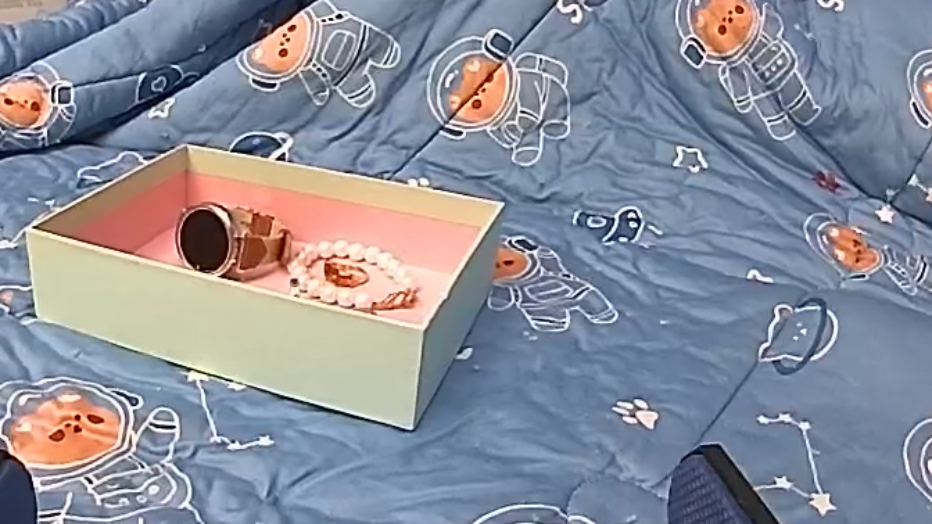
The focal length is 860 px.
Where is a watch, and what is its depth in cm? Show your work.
Position in the image: (229, 243)
Endpoints: (176, 232), (286, 251)
Size in the image = √((286 − 176)² + (251 − 232)²) = 112 px
Real size ≈ 6.0 cm
Distance from the camera = focal length × real size / size in the image = 860 × 6.0 / 112 = 46.1 cm
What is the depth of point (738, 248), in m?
0.515
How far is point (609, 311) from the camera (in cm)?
44.1
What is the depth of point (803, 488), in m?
0.314
